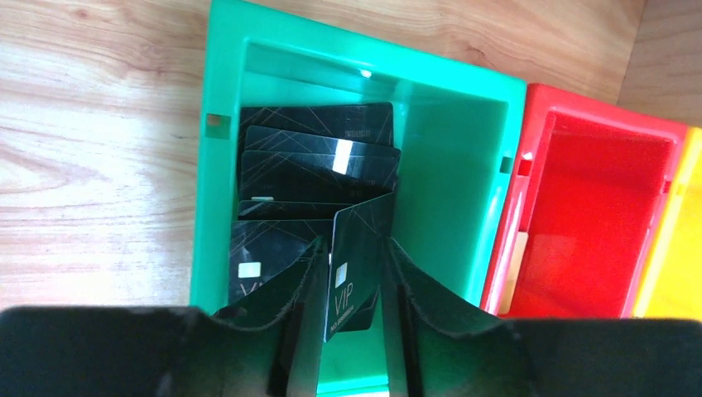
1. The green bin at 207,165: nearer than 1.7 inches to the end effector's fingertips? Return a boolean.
false
